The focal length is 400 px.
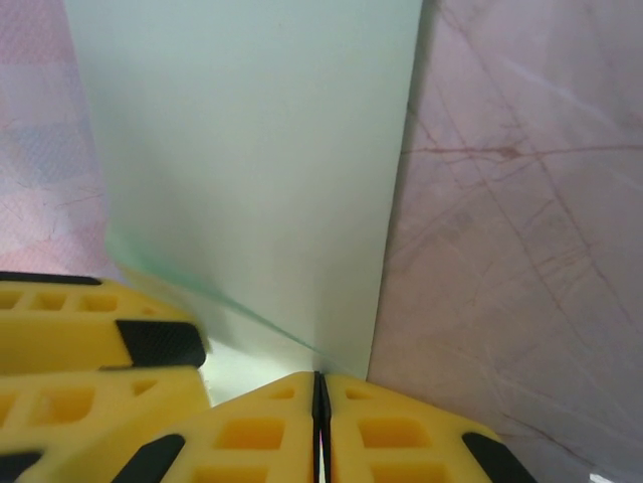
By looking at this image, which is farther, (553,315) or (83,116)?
(83,116)

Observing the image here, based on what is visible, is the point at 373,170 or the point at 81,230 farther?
the point at 81,230

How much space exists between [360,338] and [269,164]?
39mm

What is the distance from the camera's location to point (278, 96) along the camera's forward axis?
2.72 inches

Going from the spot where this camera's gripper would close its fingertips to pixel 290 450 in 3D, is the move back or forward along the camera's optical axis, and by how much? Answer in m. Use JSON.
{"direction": "back", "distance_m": 0.034}

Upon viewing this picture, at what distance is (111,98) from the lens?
0.101 m

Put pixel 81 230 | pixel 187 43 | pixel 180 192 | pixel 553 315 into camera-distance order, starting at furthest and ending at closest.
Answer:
pixel 81 230 > pixel 180 192 > pixel 187 43 > pixel 553 315

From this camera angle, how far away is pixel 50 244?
0.564 ft

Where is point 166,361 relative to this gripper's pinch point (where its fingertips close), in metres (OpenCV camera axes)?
(-0.046, 0.000, 0.023)

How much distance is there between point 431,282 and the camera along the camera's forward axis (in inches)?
2.56

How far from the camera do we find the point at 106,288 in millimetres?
122

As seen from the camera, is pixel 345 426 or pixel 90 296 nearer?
pixel 345 426

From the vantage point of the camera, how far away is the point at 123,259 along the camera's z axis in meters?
0.133

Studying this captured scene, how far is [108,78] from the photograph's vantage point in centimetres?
9.8

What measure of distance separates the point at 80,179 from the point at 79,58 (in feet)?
0.137

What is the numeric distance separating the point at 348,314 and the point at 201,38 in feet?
0.198

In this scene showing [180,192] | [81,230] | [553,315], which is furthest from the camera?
[81,230]

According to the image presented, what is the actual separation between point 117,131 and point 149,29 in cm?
3.3

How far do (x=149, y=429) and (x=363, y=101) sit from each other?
7.5cm

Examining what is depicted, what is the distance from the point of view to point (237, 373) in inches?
4.51

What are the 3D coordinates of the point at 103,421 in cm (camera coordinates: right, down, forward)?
(-4.0, 3.3, 7.4)

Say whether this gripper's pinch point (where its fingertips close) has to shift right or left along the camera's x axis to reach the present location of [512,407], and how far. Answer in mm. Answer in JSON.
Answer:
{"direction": "right", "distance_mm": 31}

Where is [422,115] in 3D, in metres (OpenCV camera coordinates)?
(0.015, -0.018, 0.056)

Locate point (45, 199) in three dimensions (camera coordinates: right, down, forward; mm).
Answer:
(-107, -17, 155)

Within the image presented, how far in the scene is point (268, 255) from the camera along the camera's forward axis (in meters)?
0.087

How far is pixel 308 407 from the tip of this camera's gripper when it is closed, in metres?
0.022
